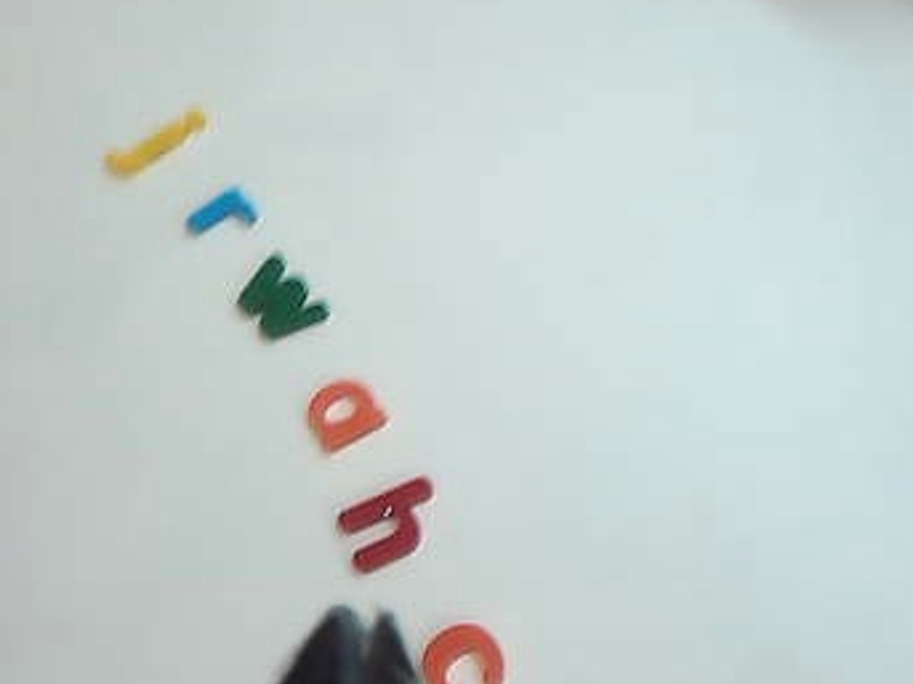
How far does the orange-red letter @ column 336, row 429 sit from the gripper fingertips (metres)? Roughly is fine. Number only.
0.32

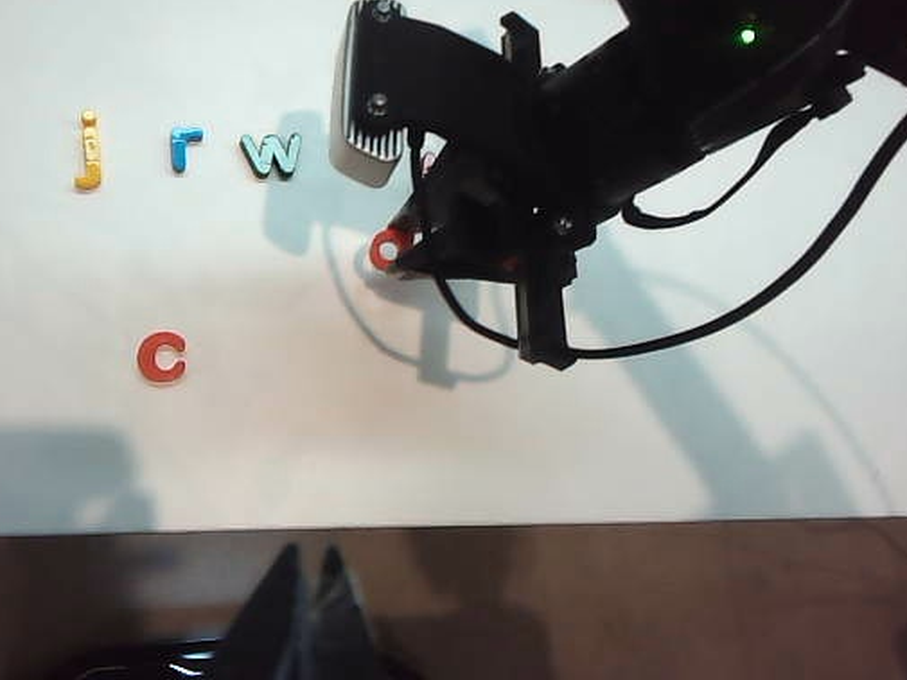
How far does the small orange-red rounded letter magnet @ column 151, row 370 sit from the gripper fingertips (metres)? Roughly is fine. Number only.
0.32

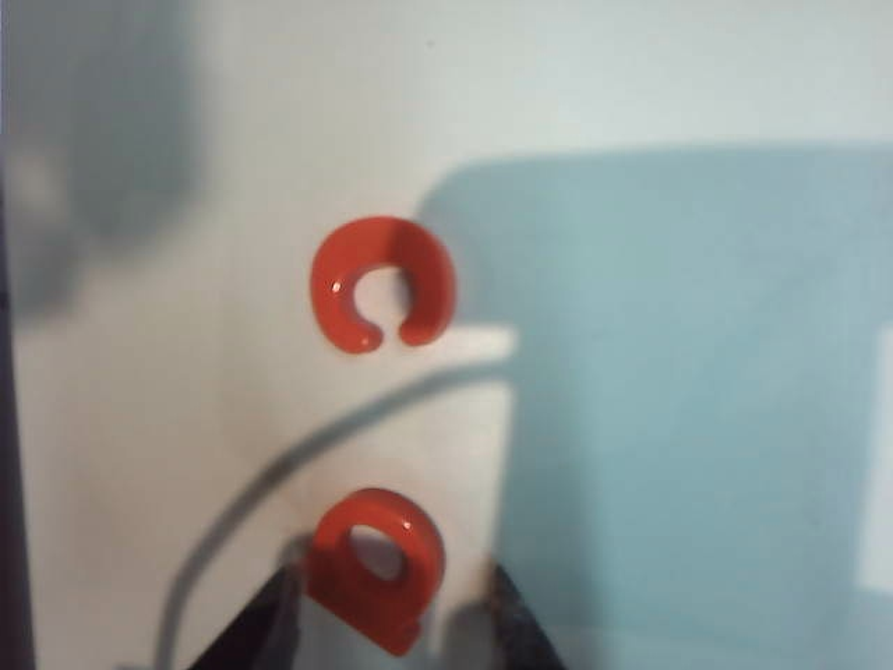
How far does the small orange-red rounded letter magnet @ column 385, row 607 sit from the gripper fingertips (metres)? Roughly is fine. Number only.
0.01

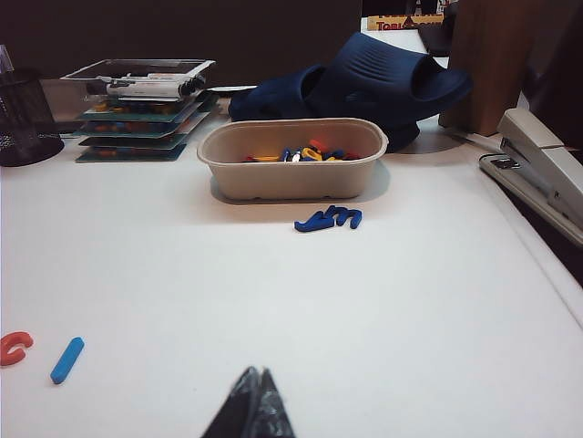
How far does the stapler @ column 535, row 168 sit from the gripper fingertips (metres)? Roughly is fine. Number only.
0.38

